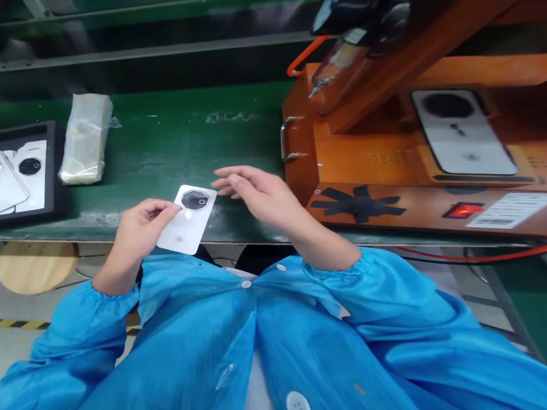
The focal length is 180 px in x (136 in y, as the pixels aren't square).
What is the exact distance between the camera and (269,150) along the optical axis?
41.4 cm

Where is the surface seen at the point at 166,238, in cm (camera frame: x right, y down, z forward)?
(-17.6, 8.2, 28.5)

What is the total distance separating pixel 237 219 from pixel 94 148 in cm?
34.1

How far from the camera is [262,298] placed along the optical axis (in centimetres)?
31.4

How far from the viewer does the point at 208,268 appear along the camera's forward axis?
38.7 centimetres

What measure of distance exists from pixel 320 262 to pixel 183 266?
0.292 metres

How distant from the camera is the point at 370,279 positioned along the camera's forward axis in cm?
27.5

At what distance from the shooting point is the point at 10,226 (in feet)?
0.597

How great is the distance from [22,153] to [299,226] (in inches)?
21.38

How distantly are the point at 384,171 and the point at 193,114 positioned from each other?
37.9 centimetres

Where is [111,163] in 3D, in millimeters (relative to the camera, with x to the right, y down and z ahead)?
(-322, -124, 294)

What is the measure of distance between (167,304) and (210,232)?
0.214m

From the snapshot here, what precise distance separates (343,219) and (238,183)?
0.582ft

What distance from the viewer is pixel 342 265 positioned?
27.5 centimetres

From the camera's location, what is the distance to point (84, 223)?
0.781 ft

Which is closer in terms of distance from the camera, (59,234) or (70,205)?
(59,234)

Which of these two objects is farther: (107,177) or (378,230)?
(378,230)

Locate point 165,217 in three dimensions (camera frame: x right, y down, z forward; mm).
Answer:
(-140, 25, 227)

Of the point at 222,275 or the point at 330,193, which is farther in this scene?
the point at 222,275

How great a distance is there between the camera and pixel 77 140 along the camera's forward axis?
0.783 ft

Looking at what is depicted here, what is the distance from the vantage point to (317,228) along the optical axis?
0.264 m
